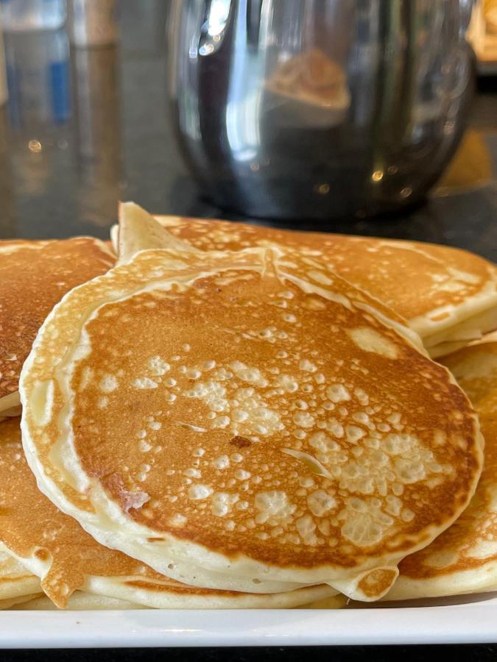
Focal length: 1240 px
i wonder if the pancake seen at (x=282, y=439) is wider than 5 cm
yep
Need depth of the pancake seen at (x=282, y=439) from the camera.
29.2 cm
